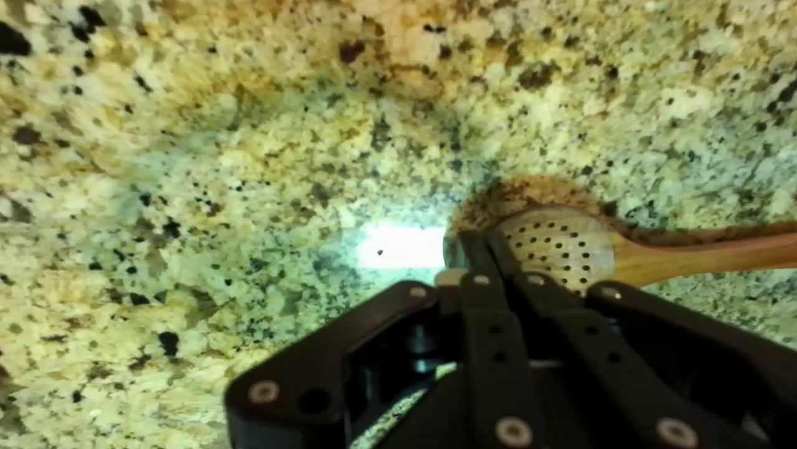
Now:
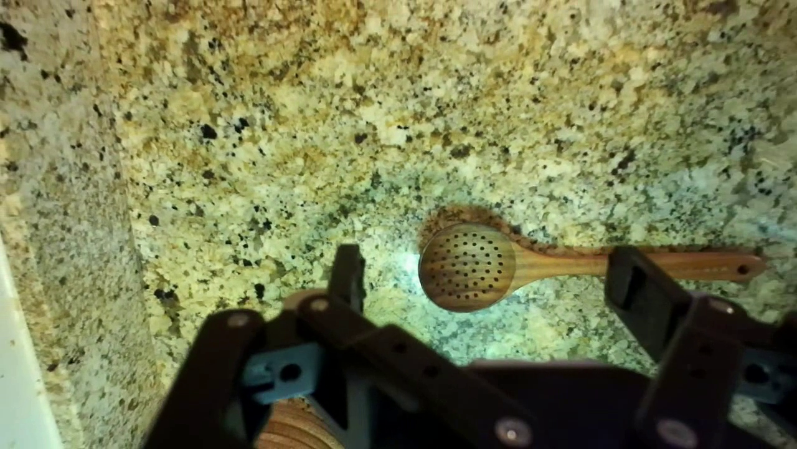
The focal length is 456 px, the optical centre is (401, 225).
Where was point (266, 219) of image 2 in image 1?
[169, 219]
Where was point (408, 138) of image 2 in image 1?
[444, 51]
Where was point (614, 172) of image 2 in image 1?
[771, 107]
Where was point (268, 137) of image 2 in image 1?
[154, 51]
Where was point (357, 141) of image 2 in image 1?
[345, 58]
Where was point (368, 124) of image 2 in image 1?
[366, 22]
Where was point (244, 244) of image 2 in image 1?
[128, 268]
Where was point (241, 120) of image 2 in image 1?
[86, 11]
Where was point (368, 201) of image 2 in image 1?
[367, 174]
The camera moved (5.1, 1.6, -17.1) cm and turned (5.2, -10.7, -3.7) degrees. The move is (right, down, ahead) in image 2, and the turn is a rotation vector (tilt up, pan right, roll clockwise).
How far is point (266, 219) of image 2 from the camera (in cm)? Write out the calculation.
Match in image 1: (169, 219)
Lens distortion: small
Corrected for the turn = (169, 219) rotated by (-5.2, 10.7, 3.7) degrees = (267, 248)
Shift in y = 248 - 219 = 29 px
Pixels from centre = 248 - 225 = 23 px
Depth = (focal length * move down - pixels from centre * move ahead) / shift = (456 * 1.6 - 23 * (-17.1)) / 29 = (729.6 - (-393.3)) / 29 = 1122.9 / 29 = 38.7 cm
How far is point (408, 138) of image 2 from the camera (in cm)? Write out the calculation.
Match in image 1: (444, 51)
Lens distortion: small
Corrected for the turn = (444, 51) rotated by (-5.2, 10.7, 3.7) degrees = (540, 97)
Shift in x = 540 - 408 = 132 px
Pixels from centre = 540 - 401 = 139 px
Depth = (focal length * move right - pixels from centre * move ahead) / shift = (456 * 5.1 - 139 * (-17.1)) / 132 = (2325.6 - (-2376.9)) / 132 = 4702.5 / 132 = 35.6 cm
